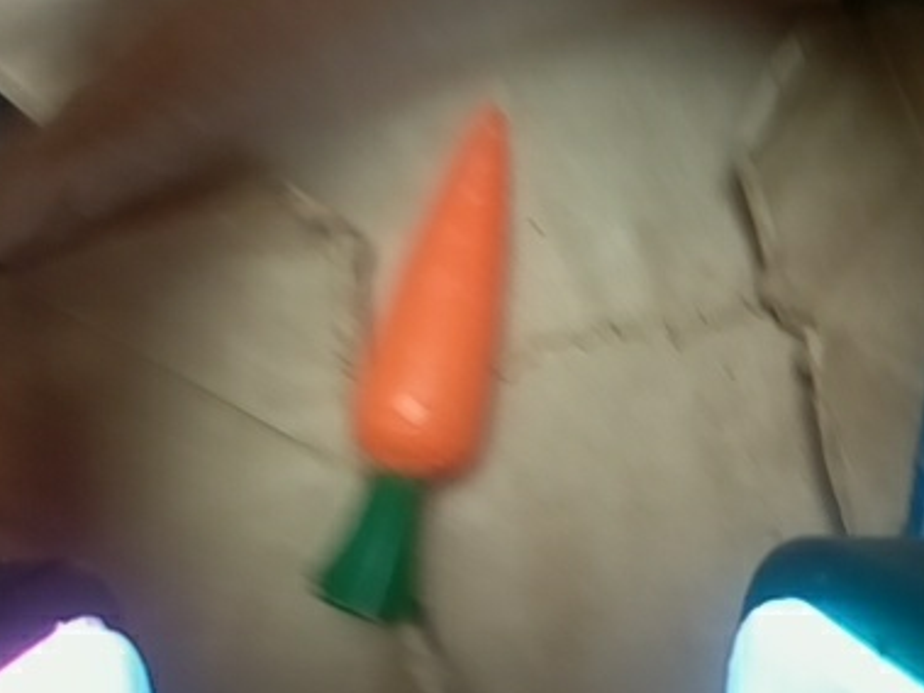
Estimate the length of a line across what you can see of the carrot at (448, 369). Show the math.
Physical size ~ 3.1 cm
Endpoints: (367, 345), (495, 384)
Size in pixels = sqrt((495 - 367)**2 + (384 - 345)**2) = 134 px
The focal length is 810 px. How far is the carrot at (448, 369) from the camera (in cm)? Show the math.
Distance = focal length * physical size / size in pixels = 810 * 3.1 / 134 = 18.7 cm
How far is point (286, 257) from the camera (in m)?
0.204
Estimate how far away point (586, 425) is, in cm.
19.6
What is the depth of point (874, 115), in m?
0.197
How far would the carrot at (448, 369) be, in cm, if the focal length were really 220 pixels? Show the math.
Distance = focal length * physical size / size in pixels = 220 * 3.1 / 134 = 5.1 cm
